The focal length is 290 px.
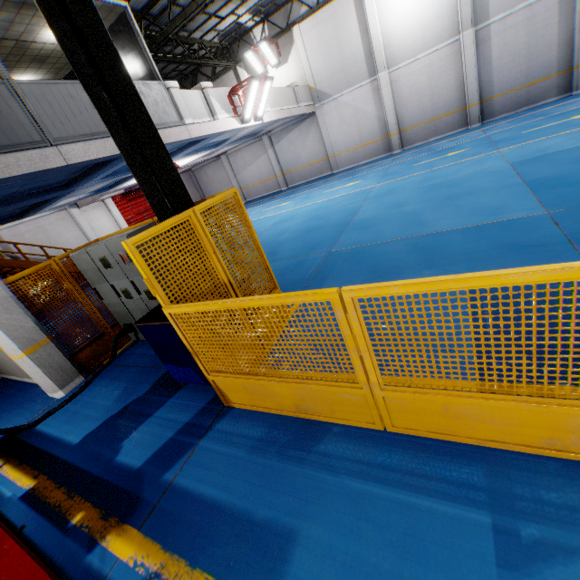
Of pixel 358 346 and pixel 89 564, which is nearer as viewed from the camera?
pixel 358 346

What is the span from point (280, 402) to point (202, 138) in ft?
32.7

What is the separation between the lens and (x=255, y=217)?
15477mm

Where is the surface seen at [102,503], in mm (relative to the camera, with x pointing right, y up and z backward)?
(-1960, -2235, -3037)

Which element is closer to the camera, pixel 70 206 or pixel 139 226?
pixel 139 226

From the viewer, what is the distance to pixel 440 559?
5.84ft

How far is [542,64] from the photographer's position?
13.2 meters

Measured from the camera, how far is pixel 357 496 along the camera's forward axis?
2242mm

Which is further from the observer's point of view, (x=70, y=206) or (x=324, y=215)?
(x=70, y=206)

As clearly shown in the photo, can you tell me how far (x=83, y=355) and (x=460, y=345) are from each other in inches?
263

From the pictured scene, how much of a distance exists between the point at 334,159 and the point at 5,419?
63.1 ft

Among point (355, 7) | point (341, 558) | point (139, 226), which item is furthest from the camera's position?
point (355, 7)

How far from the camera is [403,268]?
5.02 meters

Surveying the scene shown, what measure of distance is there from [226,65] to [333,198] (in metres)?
12.4

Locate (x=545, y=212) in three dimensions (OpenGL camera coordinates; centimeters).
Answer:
(436, 132, -495)

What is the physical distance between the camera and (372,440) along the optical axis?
2.58m

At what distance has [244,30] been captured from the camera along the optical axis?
16969 millimetres

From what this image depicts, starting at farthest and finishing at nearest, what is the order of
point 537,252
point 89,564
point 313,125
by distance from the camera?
point 313,125, point 537,252, point 89,564

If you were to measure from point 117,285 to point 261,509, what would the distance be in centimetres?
482

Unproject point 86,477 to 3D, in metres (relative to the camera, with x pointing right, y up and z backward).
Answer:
(-2.42, -2.22, -3.45)

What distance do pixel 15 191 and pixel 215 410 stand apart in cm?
825

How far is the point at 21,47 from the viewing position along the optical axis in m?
7.59

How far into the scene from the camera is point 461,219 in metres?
5.90
